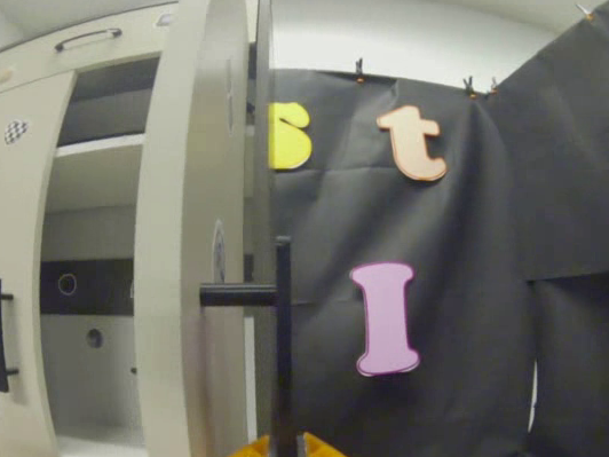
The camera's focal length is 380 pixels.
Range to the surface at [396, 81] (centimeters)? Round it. Roughly 108 centimeters
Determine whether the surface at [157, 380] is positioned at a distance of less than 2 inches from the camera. No
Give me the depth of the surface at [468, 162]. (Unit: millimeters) Roughly 990 millimeters
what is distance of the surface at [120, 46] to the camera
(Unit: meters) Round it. Roughly 0.41 meters
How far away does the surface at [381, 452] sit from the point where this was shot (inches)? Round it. Roughly 31 inches
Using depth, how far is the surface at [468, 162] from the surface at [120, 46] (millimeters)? Roughly 926 millimeters
